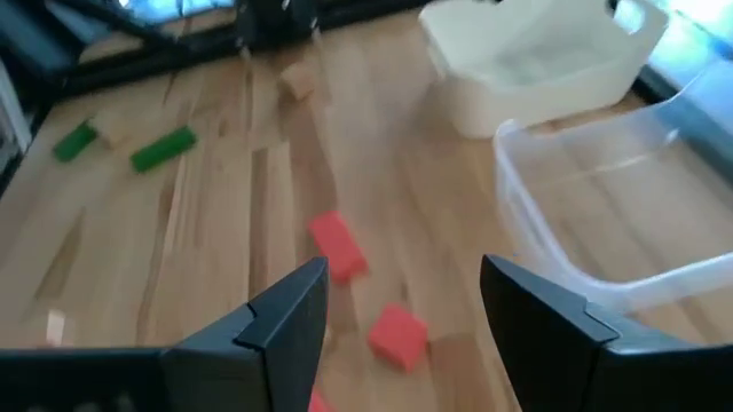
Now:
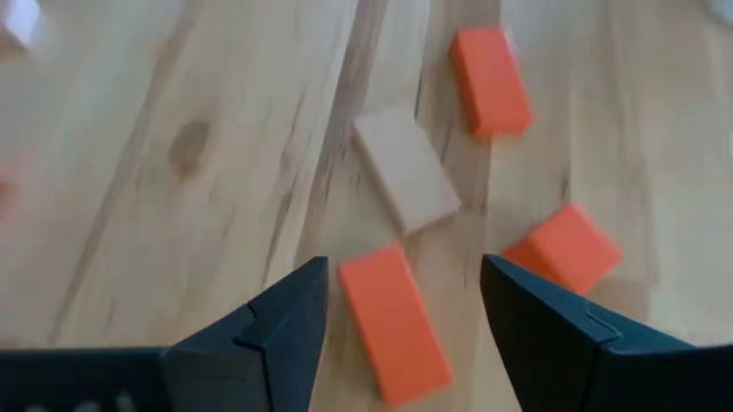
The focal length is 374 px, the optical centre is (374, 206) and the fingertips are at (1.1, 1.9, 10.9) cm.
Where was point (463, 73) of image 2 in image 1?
[317, 246]
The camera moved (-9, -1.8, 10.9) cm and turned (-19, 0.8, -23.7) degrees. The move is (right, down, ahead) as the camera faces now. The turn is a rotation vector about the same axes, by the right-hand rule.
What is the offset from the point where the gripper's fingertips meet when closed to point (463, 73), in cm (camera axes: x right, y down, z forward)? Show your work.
Match in image 1: (317, 246)
Lens distortion: small
Without the rotation = (317, 246) rotated by (19, -0.8, 23.7) degrees = (324, 95)
Shift in x = 324 - 463 = -139 px
Pixels from centre = 324 - 374 = -50 px
Depth = (focal length * move right - pixels from centre * move ahead) / shift = (374 * (-9) - (-50) * 10.9) / (-139) = (-3366 - (-545)) / (-139) = -2821 / (-139) = 20.3 cm
Right of the camera = (x - centre x) * depth / focal length = (463 - 374) * 20.3 / 374 = 4.8 cm
Down from the camera = (y - centre y) * depth / focal length = (73 - 206) * 20.3 / 374 = -7.2 cm
From the fingertips = (right, down, depth) - fingertips = (4.8, -7.2, 20.3) - (1.1, 1.9, 10.9) = (3.7, -9.1, 9.4) cm
Between the fingers? no
